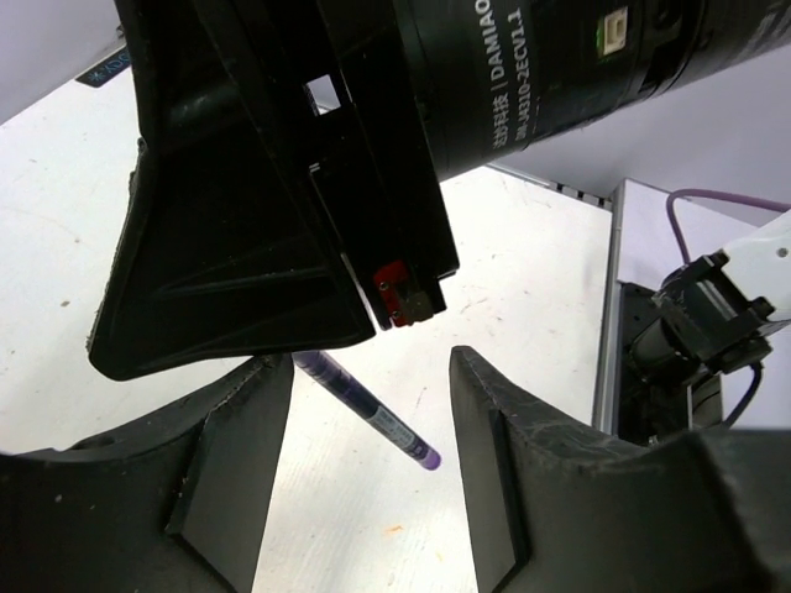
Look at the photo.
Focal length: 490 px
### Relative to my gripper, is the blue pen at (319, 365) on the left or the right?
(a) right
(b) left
(b)

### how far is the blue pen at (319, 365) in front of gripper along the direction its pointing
0.006 meters

